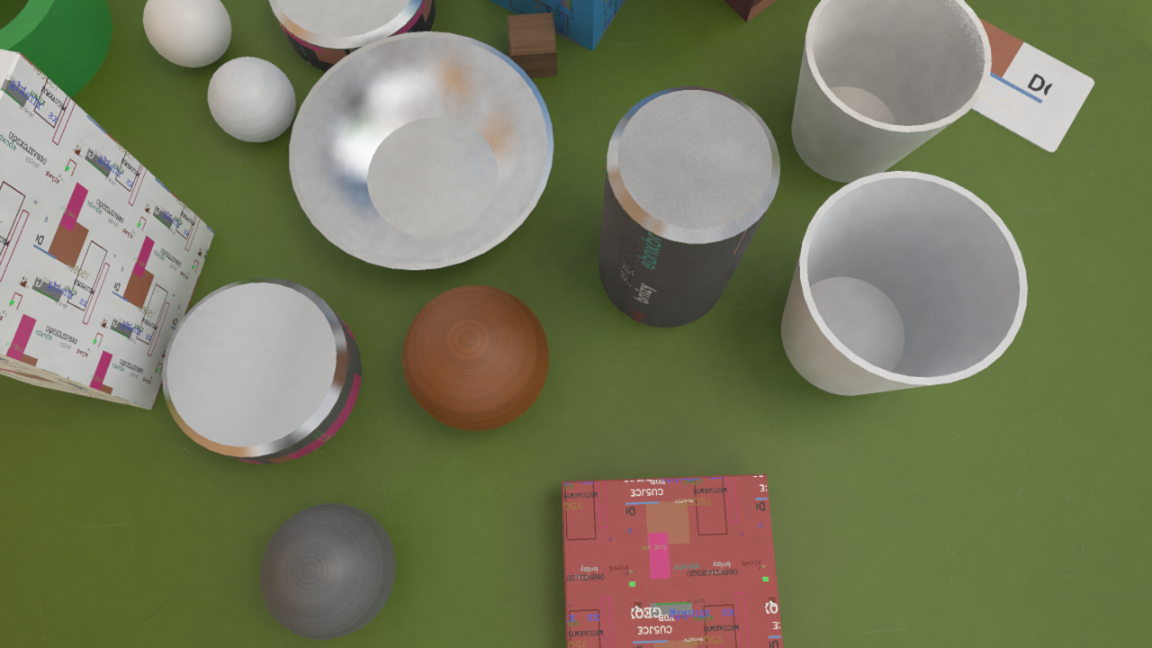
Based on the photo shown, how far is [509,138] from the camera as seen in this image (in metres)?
0.439

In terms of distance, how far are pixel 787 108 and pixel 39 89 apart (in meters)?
0.348

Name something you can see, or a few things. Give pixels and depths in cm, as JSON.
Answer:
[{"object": "ball", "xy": [328, 571], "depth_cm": 33.7}]

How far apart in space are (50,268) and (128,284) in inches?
2.02

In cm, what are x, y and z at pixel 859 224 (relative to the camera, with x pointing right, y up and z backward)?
(12.9, 4.5, -38.0)

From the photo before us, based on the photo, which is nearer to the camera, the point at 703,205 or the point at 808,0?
the point at 703,205

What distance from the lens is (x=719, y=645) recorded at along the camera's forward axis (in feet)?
1.166

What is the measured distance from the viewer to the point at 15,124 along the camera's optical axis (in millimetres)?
288

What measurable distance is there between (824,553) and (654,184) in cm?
19.9

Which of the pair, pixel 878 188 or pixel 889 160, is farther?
pixel 889 160

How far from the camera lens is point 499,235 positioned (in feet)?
1.330

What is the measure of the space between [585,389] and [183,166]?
247 mm

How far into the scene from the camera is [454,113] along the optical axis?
1.476 ft

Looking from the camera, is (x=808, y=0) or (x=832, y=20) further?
(x=808, y=0)

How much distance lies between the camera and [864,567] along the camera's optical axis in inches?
15.40

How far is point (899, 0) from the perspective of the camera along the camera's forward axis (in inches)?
15.82

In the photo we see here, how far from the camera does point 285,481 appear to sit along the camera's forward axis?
402 mm

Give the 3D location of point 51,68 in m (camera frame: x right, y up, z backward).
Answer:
(-0.274, 0.133, -0.438)
